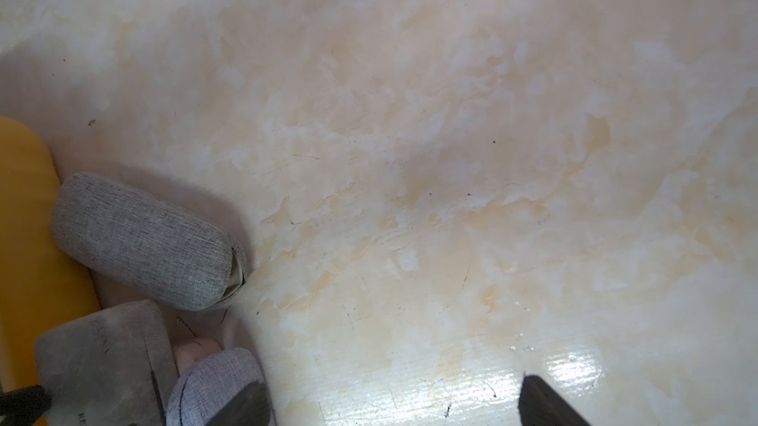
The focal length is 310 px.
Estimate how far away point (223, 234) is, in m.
0.211
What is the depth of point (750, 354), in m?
0.174
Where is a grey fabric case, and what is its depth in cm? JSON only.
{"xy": [106, 363], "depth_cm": 18.5}
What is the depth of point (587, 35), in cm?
19.6
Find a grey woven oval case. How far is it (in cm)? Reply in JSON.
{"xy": [133, 236], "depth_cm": 21.3}
